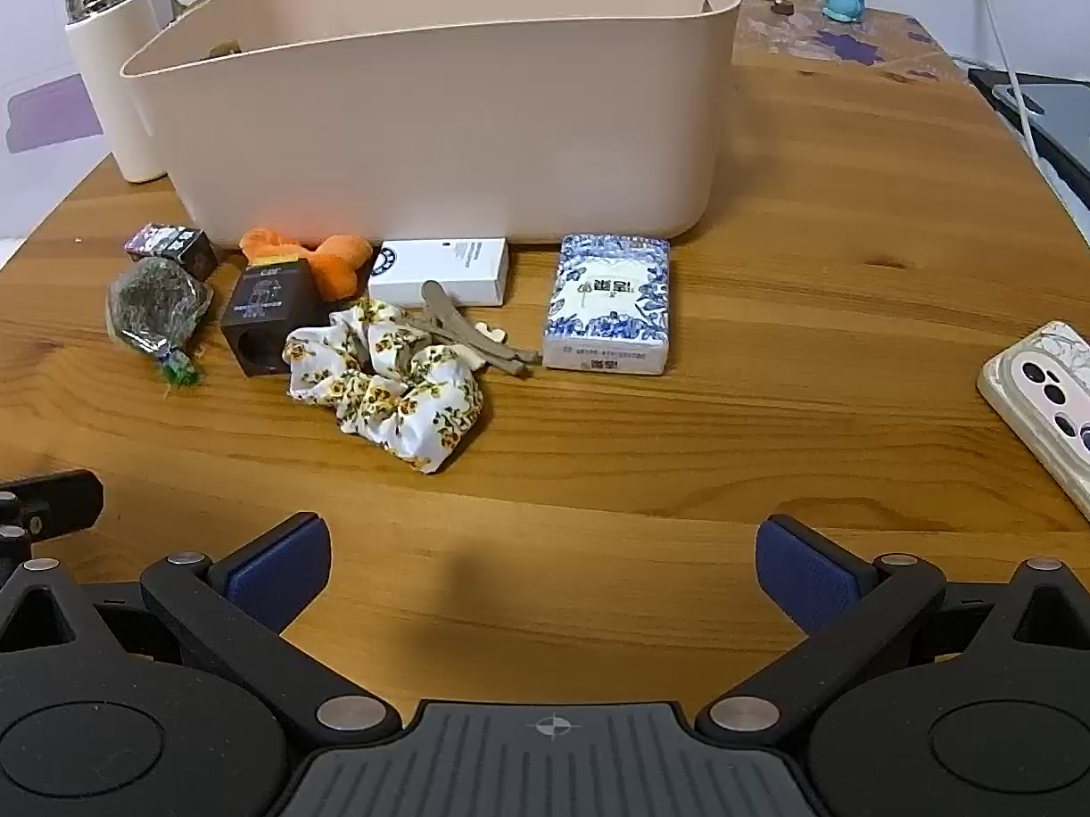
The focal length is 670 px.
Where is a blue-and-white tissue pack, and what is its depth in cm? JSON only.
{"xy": [608, 317], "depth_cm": 24.6}
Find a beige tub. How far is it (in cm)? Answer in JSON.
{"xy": [519, 83], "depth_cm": 23.3}
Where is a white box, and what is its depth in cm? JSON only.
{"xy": [469, 268], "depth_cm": 28.1}
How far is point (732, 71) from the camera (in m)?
0.449
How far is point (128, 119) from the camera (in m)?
0.364
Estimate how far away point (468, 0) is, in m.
0.383
